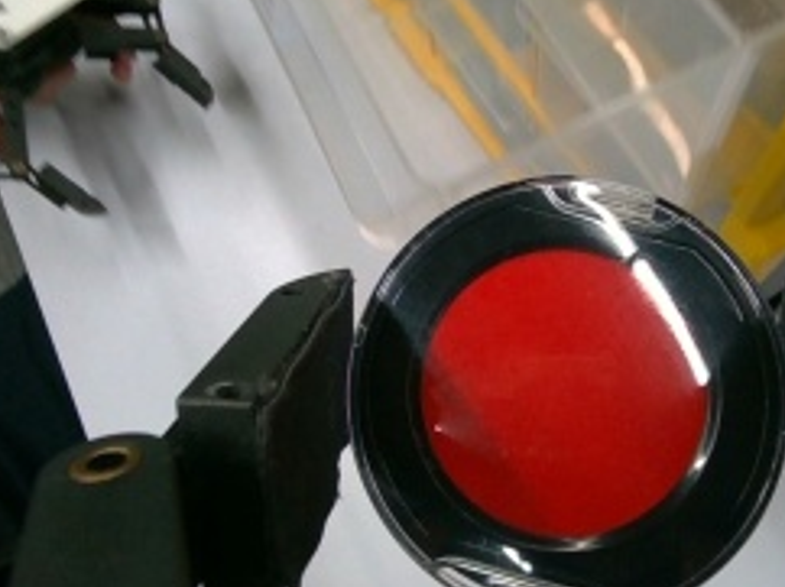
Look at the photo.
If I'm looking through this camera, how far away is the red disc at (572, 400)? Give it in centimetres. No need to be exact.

8 centimetres

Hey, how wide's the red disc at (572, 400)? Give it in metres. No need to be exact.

0.03 metres

